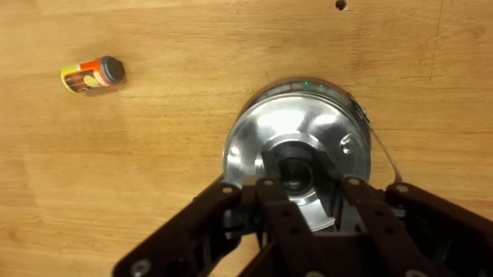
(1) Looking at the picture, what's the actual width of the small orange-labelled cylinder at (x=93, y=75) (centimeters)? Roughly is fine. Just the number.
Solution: 3
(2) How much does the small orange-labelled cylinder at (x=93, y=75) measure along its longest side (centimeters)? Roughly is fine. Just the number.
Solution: 6
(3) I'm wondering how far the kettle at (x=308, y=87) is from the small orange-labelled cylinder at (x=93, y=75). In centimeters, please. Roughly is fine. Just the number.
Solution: 22
